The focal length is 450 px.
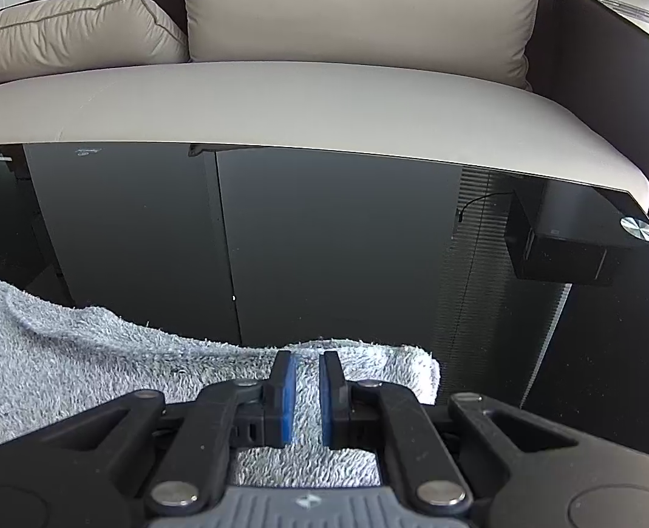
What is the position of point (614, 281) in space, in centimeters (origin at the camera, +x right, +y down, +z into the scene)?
(20.2, 1.3, 26.8)

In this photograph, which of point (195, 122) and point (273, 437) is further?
point (195, 122)

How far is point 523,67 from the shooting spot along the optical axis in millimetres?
1008

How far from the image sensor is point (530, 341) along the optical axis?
225 mm

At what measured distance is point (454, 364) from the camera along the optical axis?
21.4cm

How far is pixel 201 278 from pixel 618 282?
281 millimetres

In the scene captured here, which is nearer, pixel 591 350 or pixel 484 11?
pixel 591 350

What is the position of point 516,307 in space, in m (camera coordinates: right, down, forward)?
(0.113, 0.026, 0.247)

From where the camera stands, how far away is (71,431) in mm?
69

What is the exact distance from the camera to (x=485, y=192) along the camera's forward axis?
367 millimetres

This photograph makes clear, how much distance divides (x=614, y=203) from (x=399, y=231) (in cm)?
23.3

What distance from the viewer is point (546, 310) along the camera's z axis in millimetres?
245

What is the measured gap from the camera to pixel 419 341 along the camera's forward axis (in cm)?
22.7

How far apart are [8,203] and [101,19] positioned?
2.939 ft

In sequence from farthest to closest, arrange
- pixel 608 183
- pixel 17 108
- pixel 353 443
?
pixel 17 108, pixel 608 183, pixel 353 443

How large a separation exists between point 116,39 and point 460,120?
925mm

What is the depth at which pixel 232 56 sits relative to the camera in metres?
1.10

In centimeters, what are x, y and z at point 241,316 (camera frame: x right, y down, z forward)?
(-4.5, 2.9, 24.1)

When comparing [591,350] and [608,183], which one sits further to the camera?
[608,183]

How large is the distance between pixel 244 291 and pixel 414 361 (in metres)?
0.11

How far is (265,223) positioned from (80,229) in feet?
0.49

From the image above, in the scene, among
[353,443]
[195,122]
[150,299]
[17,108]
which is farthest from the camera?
[17,108]

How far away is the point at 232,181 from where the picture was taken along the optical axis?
0.38m
